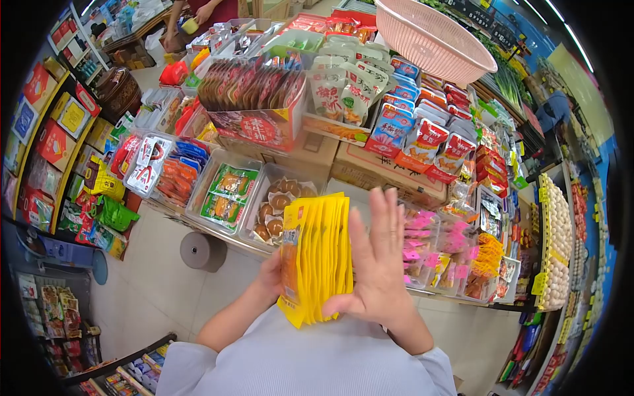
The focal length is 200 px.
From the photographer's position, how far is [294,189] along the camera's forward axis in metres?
0.515

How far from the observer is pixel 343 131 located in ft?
1.274

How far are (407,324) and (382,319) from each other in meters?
0.051

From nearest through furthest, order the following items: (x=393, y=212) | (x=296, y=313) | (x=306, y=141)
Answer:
(x=393, y=212), (x=296, y=313), (x=306, y=141)

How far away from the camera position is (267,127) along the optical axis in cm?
34.1

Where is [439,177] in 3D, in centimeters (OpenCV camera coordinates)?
(28.9, -5.1, 39.9)

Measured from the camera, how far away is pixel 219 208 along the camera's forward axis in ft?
1.660

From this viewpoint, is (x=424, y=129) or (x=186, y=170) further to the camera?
(x=186, y=170)

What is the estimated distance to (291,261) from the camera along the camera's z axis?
0.282 metres

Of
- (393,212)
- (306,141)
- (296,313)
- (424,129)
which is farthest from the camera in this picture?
(306,141)

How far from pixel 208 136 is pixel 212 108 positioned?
0.244 meters

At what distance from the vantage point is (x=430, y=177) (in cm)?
41.1

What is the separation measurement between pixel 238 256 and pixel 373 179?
3.347 feet

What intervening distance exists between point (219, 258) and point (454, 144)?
1333mm

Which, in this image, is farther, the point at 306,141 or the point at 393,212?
the point at 306,141

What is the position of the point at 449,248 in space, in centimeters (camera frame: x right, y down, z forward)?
(37.5, 13.4, 45.7)

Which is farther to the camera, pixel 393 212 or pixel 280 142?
pixel 280 142

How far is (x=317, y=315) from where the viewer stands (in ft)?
0.821

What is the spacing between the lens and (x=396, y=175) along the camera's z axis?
418 mm

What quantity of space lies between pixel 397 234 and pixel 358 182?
270 mm

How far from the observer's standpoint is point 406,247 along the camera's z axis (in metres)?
0.454

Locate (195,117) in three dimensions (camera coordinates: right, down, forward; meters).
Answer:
(-0.366, -0.258, 0.520)

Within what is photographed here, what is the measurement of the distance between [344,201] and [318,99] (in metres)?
0.209
